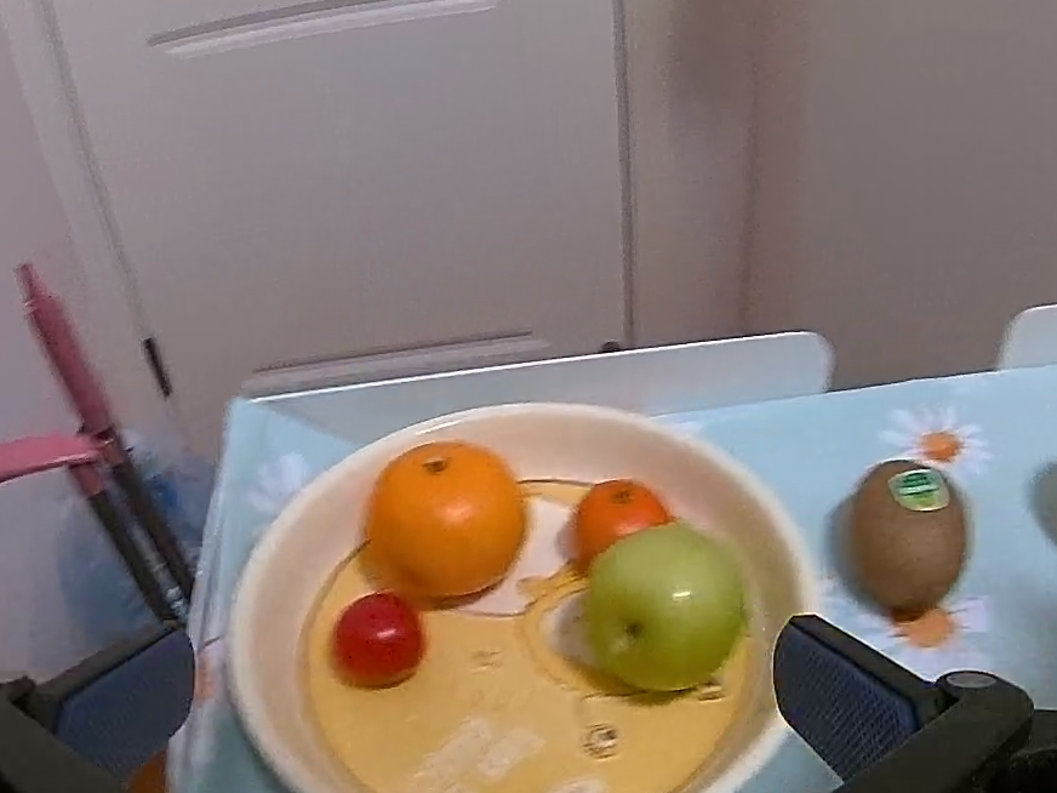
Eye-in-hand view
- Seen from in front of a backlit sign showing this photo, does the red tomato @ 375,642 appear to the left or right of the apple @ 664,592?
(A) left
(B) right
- A
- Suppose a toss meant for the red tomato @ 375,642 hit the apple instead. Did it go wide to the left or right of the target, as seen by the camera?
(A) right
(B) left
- A
